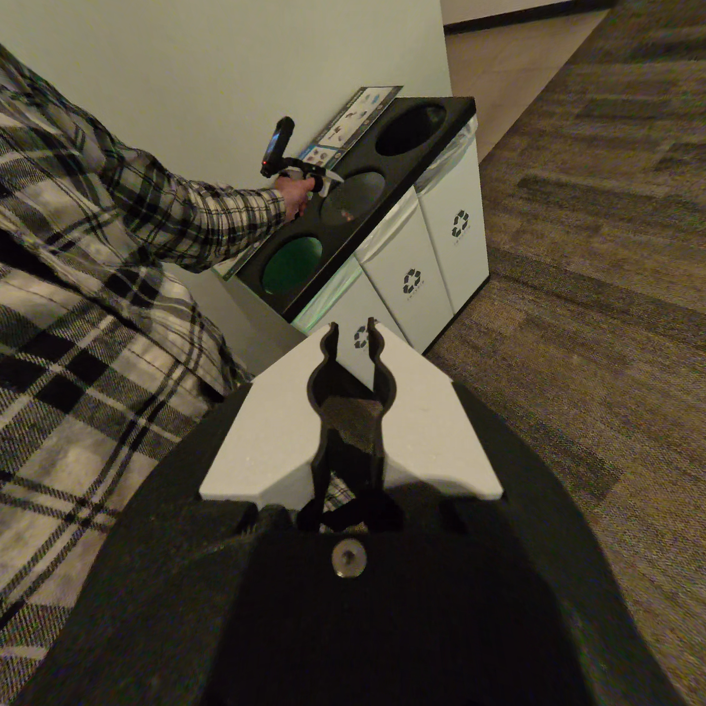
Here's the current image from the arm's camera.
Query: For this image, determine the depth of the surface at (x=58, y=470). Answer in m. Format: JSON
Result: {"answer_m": 0.142}
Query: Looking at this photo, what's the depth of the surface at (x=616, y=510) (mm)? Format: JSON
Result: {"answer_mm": 870}
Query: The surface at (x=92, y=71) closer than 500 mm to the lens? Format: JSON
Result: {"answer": false}
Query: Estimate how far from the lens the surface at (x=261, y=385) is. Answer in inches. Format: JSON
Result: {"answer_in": 3.6}
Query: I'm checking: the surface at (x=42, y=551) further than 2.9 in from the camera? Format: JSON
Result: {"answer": true}
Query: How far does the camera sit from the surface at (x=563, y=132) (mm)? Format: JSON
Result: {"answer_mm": 1528}
